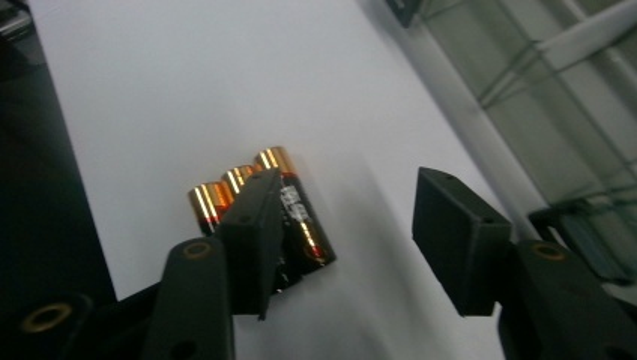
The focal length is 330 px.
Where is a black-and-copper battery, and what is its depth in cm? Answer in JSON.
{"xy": [305, 242], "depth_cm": 11.6}
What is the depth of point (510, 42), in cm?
10.1
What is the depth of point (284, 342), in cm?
12.3
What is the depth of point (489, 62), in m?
0.114
